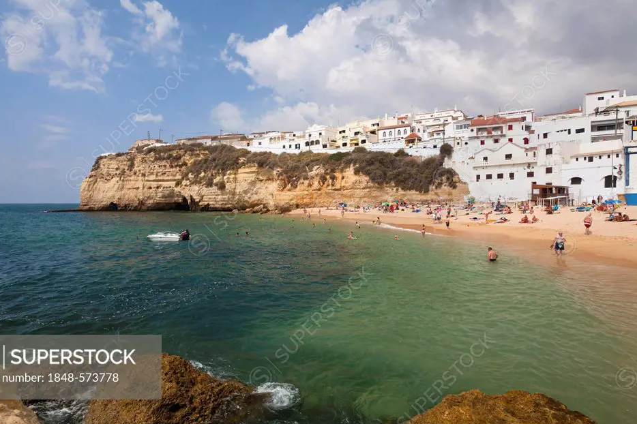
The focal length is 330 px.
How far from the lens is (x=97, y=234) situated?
3253cm

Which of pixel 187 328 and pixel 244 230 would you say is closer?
pixel 187 328

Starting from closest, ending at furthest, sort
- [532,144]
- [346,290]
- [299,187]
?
1. [346,290]
2. [532,144]
3. [299,187]

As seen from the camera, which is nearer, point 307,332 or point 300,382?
point 300,382

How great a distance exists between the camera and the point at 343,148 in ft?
214

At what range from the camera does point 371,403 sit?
242 inches

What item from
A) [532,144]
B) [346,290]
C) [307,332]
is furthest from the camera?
[532,144]

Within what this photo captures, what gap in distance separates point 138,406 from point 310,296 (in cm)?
796

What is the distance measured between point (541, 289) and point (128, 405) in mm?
13411

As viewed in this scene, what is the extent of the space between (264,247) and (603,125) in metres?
47.3

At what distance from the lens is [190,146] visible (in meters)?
69.7

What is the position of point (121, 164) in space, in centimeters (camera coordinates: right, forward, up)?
(-4226, 6980, 1014)

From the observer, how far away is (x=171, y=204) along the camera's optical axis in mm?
68668

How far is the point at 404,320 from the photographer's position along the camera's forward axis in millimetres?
9872

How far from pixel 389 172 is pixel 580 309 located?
4444 cm

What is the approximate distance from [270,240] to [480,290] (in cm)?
1790

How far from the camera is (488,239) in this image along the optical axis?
24682 millimetres

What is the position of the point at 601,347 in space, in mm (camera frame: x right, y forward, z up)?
(6609, 7900, -3160)

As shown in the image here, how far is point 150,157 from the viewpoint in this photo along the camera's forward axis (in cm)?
6784

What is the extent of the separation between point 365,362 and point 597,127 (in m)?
52.4

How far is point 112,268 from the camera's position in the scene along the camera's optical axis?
57.6 feet

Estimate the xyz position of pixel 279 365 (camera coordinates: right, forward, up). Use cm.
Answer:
(-90, 753, -349)

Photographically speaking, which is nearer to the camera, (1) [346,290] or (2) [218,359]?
(2) [218,359]
